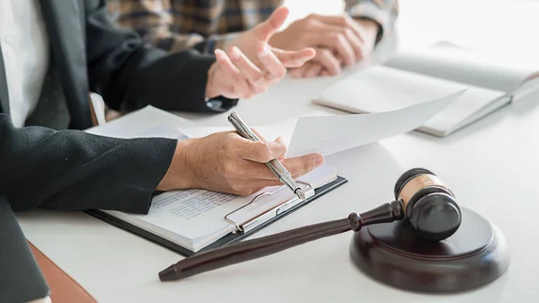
Input: Depth to the round wooden block at 431,258, please. Answer in a sentence.
Output: Judging by eye, the round wooden block at 431,258 is 66.5 cm from the camera.
Input: Tell me the actual length of the round wooden block at 431,258. Answer in a sentence.
Output: Measured end to end, the round wooden block at 431,258 is approximately 10.5 cm.
